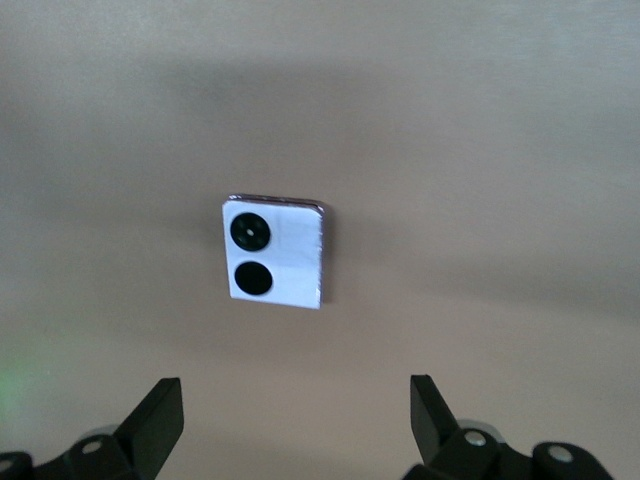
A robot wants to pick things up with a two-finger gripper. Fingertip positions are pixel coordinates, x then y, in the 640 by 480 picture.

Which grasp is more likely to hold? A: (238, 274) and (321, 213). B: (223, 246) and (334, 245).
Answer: B

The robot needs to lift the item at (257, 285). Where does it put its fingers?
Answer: [[222, 244], [335, 258]]

